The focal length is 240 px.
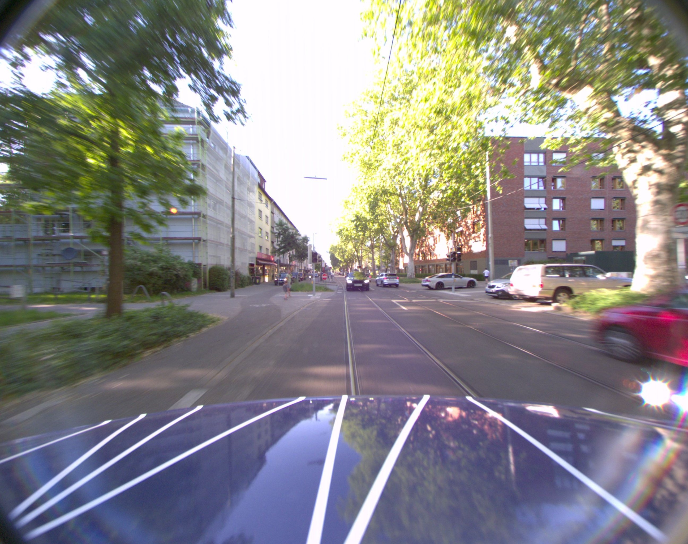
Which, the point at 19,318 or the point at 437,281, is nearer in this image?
the point at 19,318

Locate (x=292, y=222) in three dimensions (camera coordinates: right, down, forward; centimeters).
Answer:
(-1420, -1399, 6531)

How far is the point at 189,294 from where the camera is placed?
16.4 m

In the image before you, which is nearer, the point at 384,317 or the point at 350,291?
the point at 384,317

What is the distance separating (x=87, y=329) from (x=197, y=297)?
39.7 ft

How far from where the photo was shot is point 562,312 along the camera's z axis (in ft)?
30.4

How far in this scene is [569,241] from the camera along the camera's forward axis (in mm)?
35103

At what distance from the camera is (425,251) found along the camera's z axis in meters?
56.5

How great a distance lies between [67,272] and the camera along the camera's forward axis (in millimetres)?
17980

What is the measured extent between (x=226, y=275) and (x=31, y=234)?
14692 millimetres

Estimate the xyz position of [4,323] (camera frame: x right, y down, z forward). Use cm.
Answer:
(-1060, 151, 750)

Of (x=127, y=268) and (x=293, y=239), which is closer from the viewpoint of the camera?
(x=127, y=268)

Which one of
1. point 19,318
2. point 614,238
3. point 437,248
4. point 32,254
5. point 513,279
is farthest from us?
point 437,248

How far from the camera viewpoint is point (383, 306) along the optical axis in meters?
11.3

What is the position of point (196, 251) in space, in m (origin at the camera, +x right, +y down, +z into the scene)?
(-11.63, -1.76, 18.81)

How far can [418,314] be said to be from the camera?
9.20 metres

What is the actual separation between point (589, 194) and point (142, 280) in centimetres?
5291

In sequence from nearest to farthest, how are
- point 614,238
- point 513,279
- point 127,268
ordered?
point 513,279
point 127,268
point 614,238

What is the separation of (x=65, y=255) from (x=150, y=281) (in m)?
9.02

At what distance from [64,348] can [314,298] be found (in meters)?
11.9

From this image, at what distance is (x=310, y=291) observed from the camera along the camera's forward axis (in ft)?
67.0

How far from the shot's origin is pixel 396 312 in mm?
9704

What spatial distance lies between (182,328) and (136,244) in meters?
2.57
